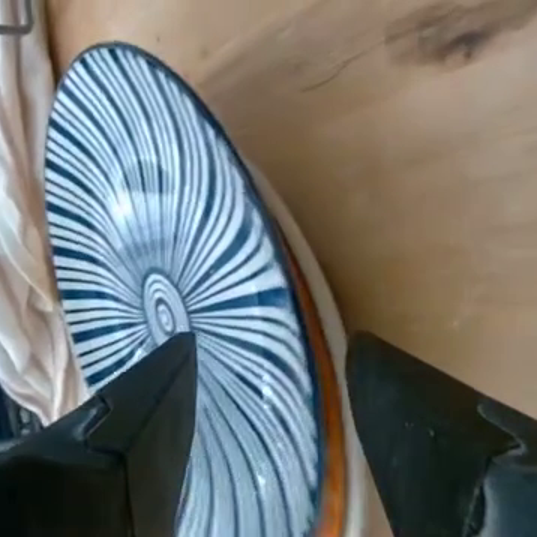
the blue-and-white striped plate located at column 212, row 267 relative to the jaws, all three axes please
1.8 centimetres left, 0.2 centimetres up, 5.1 centimetres forward
